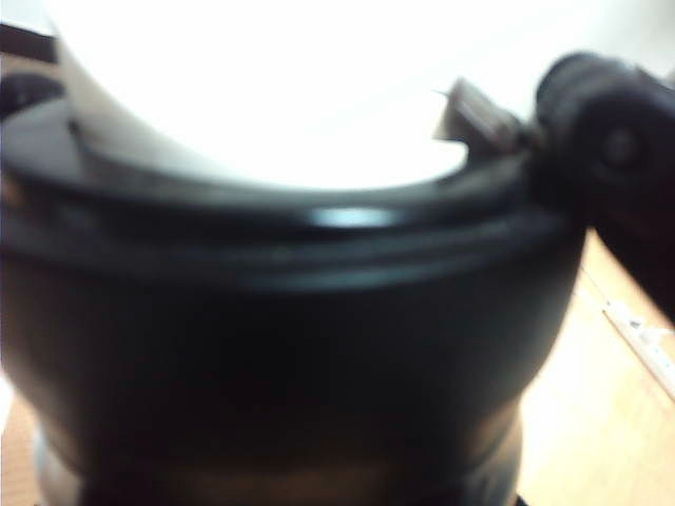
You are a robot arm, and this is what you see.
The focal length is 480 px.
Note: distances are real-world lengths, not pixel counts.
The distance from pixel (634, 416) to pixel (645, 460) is 123 mm.
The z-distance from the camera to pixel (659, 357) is 1308 mm.
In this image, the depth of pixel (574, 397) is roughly 887 mm.
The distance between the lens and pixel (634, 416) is 1012 mm.
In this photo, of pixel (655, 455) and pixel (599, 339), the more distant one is pixel (599, 339).
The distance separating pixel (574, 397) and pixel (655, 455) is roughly 242 mm.
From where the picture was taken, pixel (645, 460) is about 906 mm away.
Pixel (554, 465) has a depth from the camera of 692 mm.
